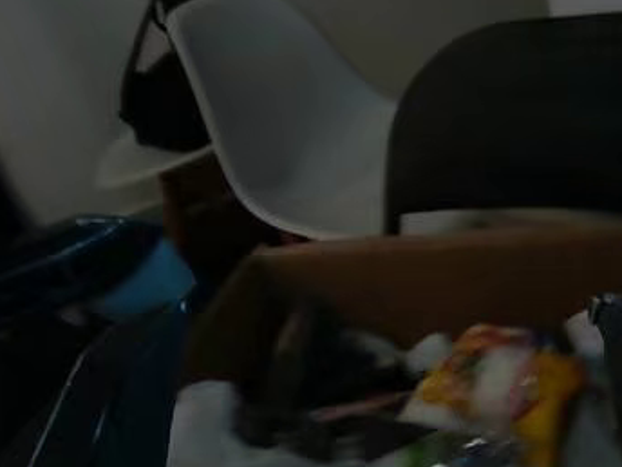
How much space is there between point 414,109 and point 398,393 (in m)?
0.272

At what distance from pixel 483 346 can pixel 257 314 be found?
0.261 m

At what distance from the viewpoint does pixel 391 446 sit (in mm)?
471

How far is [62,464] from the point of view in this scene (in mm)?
73

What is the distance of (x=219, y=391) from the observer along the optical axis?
1.776 ft

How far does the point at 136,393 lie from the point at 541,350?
407mm

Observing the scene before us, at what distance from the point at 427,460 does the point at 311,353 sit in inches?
6.60

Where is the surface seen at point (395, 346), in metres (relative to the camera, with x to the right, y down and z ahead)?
(0.076, 0.101, 0.659)

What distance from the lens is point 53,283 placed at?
0.822 feet

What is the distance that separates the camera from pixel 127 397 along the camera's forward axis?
0.267ft

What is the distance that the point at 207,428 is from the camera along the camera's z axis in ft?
1.671

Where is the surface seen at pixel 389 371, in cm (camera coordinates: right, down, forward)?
(6.1, 10.6, 56.8)

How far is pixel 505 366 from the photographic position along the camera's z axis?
453 millimetres

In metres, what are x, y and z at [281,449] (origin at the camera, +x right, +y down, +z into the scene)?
(-0.020, 0.145, 0.500)

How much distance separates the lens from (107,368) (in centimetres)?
8.4

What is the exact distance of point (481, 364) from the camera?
1.513 feet

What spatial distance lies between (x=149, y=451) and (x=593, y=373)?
0.409 m
